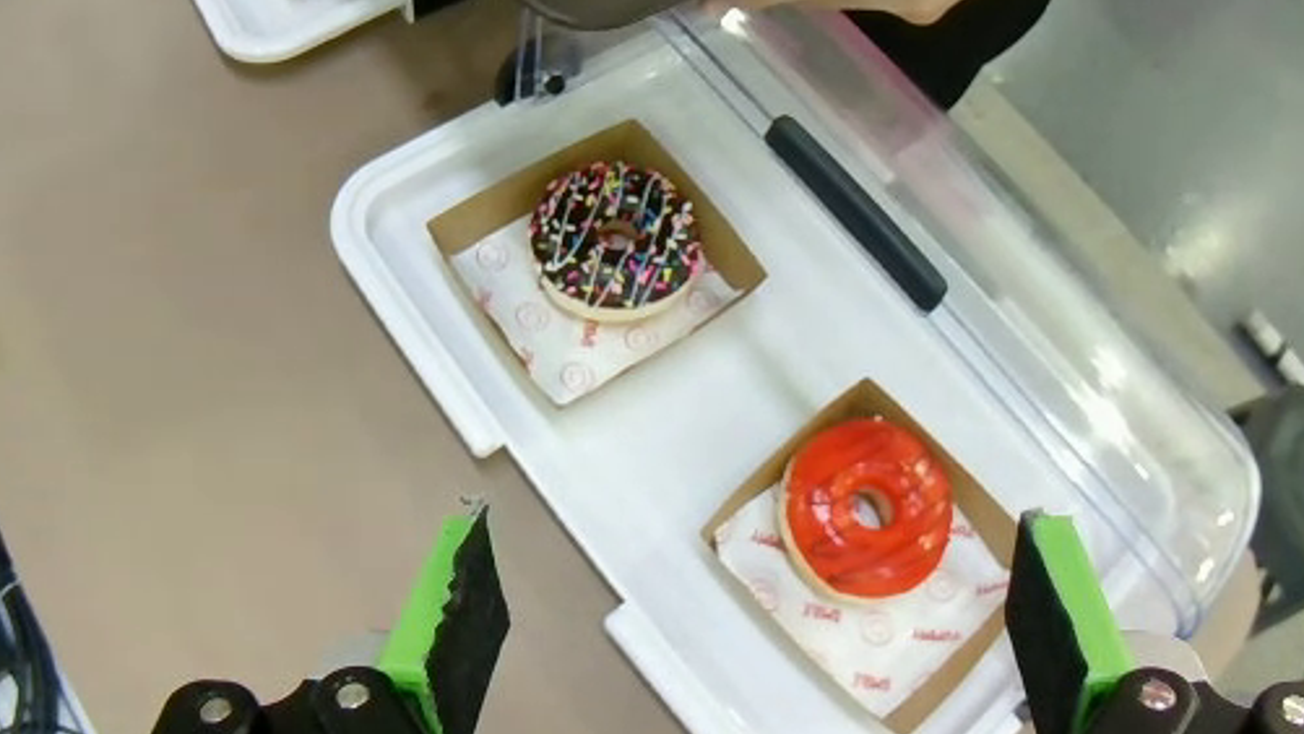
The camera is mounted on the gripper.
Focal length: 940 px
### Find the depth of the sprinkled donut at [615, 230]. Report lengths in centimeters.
50.4

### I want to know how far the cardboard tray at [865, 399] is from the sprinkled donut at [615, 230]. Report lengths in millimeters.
162

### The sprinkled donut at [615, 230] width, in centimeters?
9.0

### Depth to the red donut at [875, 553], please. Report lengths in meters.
0.454

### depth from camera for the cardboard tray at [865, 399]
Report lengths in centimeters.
49.6

